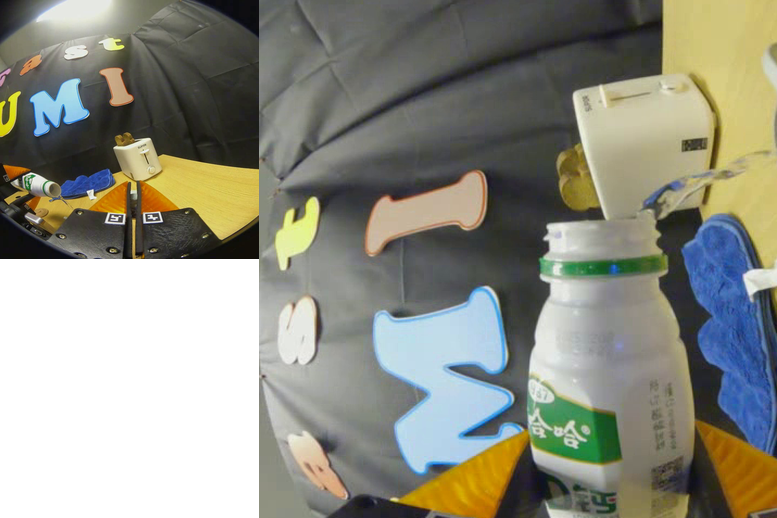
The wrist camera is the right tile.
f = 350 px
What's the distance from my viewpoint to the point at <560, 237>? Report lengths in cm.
Around 9.3 centimetres

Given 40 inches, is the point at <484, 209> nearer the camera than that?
Yes

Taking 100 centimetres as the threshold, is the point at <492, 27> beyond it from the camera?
No

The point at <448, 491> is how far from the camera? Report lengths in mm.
Around 82 millimetres

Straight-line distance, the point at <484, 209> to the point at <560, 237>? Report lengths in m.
Around 0.612 metres

